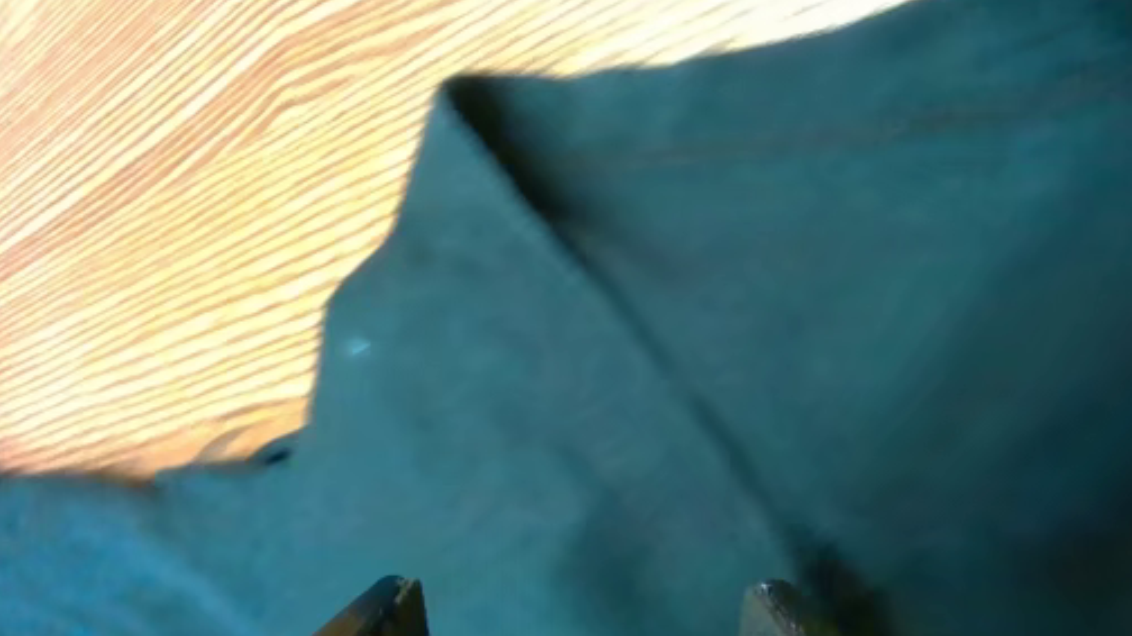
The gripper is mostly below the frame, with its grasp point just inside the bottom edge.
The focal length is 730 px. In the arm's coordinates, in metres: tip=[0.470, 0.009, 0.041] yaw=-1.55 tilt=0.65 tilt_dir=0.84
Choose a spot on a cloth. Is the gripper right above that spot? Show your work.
Cloth: pixel (843, 293)
Where the gripper would land: (712, 531)
Offset right in the image ≈ 0.024 m
Offset up in the image ≈ 0.045 m
Image right, in the arm's axes = (cos(yaw), sin(yaw)) = (cos(-1.55), sin(-1.55)) = (0.021, -1.000)
Image up, in the arm's axes = (-sin(yaw), cos(yaw)) = (1.000, 0.021)
Move = offset right · image right + offset up · image up = 0.024 · (0.021, -1.000) + 0.045 · (1.000, 0.021) = (0.046, -0.023) m
Goal = tip + move = (0.470, 0.009) + (0.046, -0.023) = (0.516, -0.014) m
Length of the move = √(0.046² + (-0.023)²) = 0.051 m
Lined up (within 0.02 m)? 0.051 ≥ 0.02, so no
